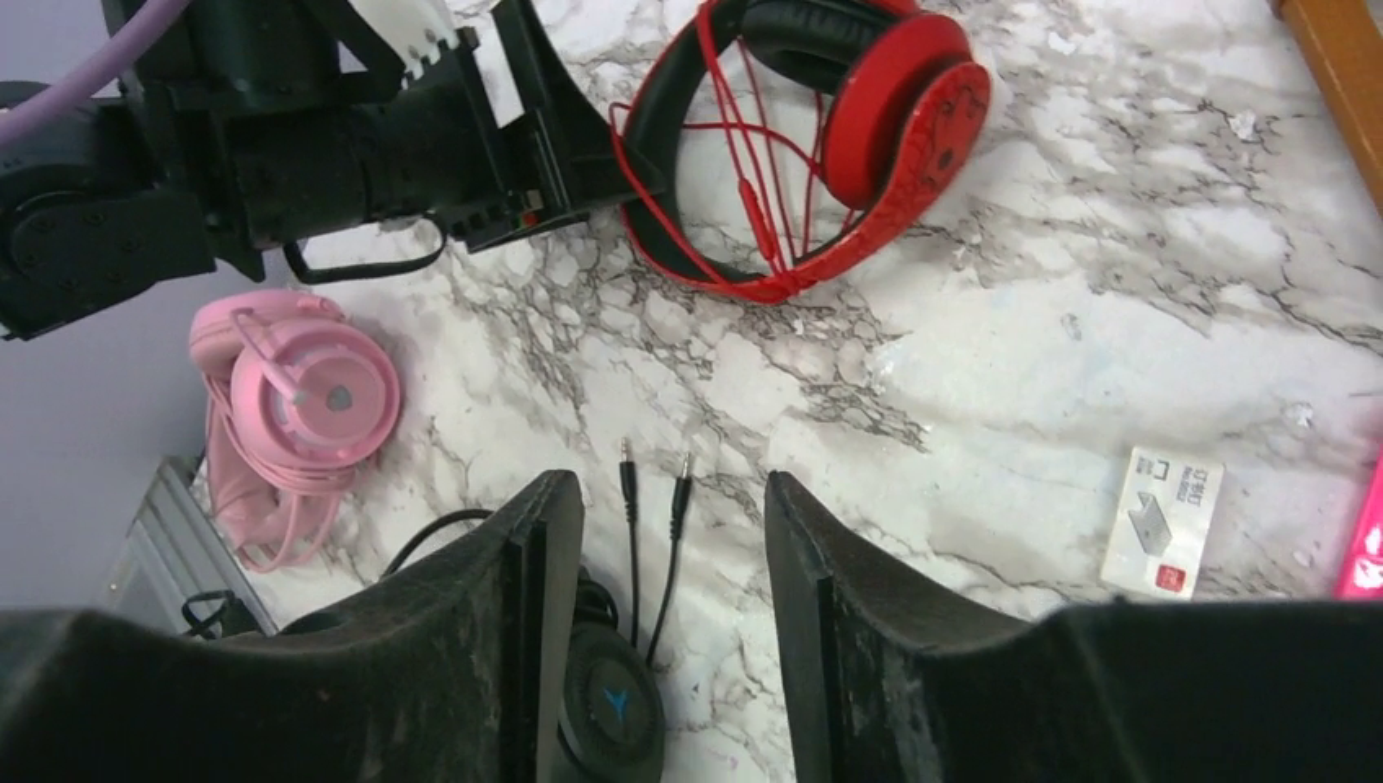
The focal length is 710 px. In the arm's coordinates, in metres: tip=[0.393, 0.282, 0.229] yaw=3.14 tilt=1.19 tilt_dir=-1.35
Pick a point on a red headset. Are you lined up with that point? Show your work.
Red headset: pixel (876, 53)
Going straight down, the gripper lands at: (909, 536)
Gap right in the image: about 0.026 m (as if seen from straight overhead; perspective puts the point's pixel left of the landing spot)
Gap up in the image: about 0.184 m
Image right, in the arm's axes = (cos(yaw), sin(yaw)) = (cos(3.14), sin(3.14)) = (-1.000, 0.002)
Image up, in the arm's axes = (-sin(yaw), cos(yaw)) = (-0.002, -1.000)
Move = gap right * image right + gap up * image up = 0.026 * (-1.000, 0.002) + 0.184 * (-0.002, -1.000) = (-0.026, -0.184) m
Goal = tip + move = (0.393, 0.282) + (-0.026, -0.184) = (0.367, 0.098) m
Length of the move = sqrt((-0.026)^2 + (-0.184)^2) = 0.186 m
Lined up (within 0.02 m)? 0.186 >= 0.02, so no
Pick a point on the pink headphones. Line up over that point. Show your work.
Pink headphones: pixel (300, 376)
Going straight down, the gripper lands at: (909, 536)
Gap right in the image: about -0.353 m
Gap up in the image: about 0.109 m
Image right, in the arm's axes = (cos(yaw), sin(yaw)) = (cos(3.14), sin(3.14)) = (-1.000, 0.002)
Image up, in the arm's axes = (-sin(yaw), cos(yaw)) = (-0.002, -1.000)
Move = gap right * image right + gap up * image up = -0.353 * (-1.000, 0.002) + 0.109 * (-0.002, -1.000) = (0.353, -0.110) m
Goal = tip + move = (0.393, 0.282) + (0.353, -0.110) = (0.746, 0.172) m
Length of the move = sqrt(0.353^2 + (-0.110)^2) = 0.370 m
Already lined up (within 0.02 m)? 0.370 >= 0.02, so no
